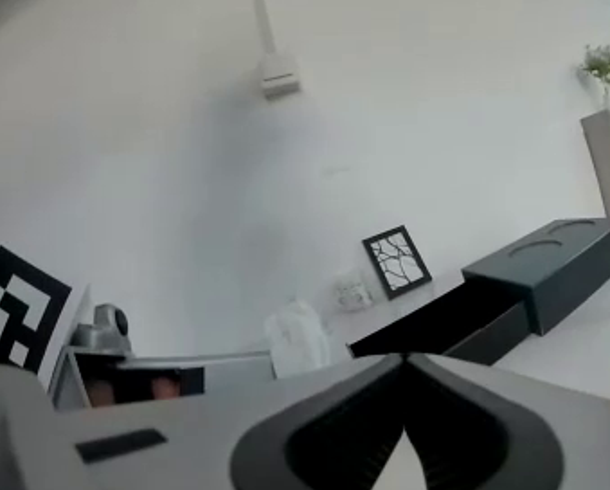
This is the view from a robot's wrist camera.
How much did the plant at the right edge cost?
Can't tell from the photo.
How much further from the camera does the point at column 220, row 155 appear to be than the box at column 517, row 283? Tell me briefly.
About 0.394 meters.
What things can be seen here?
A black-and-white patterned marker board, a grey open-fronted box, a crumpled whitish item, a small black-framed picture, a dark open box or drawer, a green plant, a white fixture on the wall and the gripper's black fingers.
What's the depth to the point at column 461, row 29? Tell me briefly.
Depth: 0.577 meters.
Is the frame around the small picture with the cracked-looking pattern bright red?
No, it's black.
